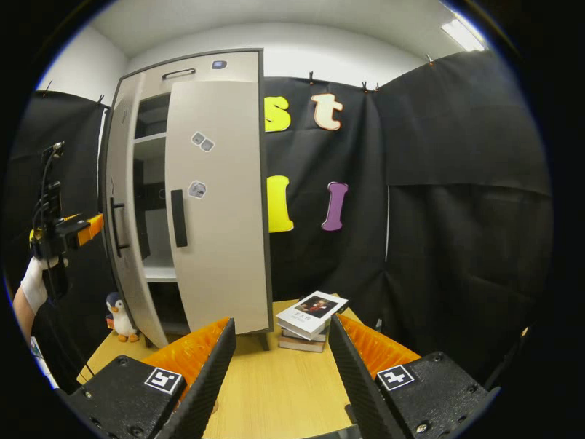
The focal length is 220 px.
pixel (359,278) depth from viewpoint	124cm
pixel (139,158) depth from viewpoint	62cm
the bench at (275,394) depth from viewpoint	39cm
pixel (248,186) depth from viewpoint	54cm
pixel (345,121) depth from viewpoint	112cm
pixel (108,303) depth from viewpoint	54cm
